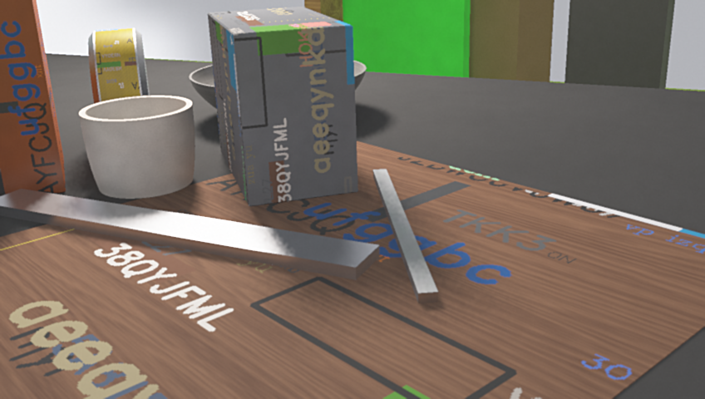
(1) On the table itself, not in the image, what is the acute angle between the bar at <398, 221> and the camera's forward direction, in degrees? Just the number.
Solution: 4
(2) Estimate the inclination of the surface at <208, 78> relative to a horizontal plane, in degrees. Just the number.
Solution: 60
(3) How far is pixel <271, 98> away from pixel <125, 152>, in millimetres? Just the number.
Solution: 92
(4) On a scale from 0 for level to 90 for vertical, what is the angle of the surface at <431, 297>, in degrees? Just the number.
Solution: 90
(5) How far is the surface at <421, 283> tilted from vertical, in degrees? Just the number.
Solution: 90
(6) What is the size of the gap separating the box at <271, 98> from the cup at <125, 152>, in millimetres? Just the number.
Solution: 20
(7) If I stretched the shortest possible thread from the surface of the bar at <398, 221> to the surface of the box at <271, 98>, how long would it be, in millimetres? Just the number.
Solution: 12
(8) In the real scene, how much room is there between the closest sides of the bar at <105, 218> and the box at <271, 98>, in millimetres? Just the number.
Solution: 35
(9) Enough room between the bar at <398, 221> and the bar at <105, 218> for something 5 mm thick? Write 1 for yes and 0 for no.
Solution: 1
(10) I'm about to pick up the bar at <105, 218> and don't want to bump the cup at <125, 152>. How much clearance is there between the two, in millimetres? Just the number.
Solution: 19
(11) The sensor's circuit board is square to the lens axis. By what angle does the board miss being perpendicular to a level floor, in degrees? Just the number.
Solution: 20
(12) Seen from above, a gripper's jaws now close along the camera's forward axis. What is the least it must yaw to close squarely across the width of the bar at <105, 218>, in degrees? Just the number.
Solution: 26
